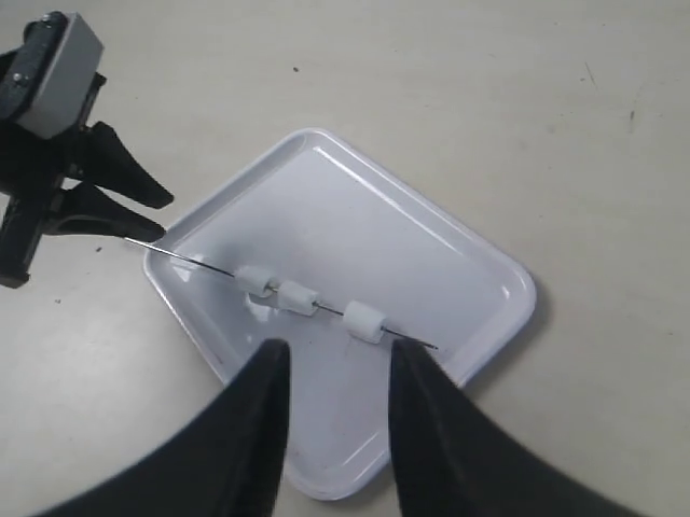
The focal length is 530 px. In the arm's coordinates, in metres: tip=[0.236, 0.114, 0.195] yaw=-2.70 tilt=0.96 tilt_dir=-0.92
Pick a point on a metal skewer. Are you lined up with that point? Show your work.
Metal skewer: at (325, 307)
Spot straight below the gripper: (444, 498)
Offset right in the picture: about -0.069 m
Offset up in the picture: about 0.120 m
Picture right, in the arm's axes = (cos(yaw), sin(yaw)) = (cos(-2.70), sin(-2.70)) = (-0.904, -0.427)
Picture up, in the arm's axes = (-sin(yaw), cos(yaw)) = (0.427, -0.904)
Move = offset right * picture right + offset up * picture up = -0.069 * (-0.904, -0.427) + 0.120 * (0.427, -0.904) = (0.114, -0.079) m
Goal = tip + move = (0.236, 0.114) + (0.114, -0.079) = (0.350, 0.035) m
Length of the move = sqrt(0.114^2 + (-0.079)^2) = 0.139 m
Lined up (within 0.02 m)? 0.139 >= 0.02, so no
